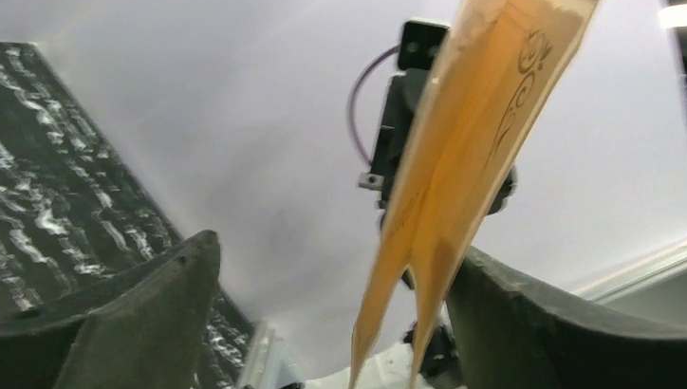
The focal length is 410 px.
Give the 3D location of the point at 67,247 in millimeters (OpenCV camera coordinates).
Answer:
(-392, 75, 570)

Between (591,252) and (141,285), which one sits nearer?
(141,285)

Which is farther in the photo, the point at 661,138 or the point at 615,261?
the point at 615,261

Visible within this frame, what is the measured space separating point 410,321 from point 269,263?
13.52 inches

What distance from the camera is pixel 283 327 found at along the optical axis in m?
0.954

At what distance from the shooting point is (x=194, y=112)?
31.15 inches

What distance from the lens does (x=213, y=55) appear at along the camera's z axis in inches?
29.88

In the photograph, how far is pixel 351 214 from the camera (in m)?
0.859

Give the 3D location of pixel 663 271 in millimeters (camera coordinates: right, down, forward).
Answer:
(662, 160, 855)

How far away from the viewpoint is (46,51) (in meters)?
0.733

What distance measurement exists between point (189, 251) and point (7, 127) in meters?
0.649

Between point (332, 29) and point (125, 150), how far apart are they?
465 mm

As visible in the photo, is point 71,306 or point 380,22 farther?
point 380,22

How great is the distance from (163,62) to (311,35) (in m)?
0.286

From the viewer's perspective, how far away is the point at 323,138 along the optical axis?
2.650 feet

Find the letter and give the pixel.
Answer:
(457, 175)

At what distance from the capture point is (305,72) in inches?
30.24

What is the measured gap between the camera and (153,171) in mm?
821
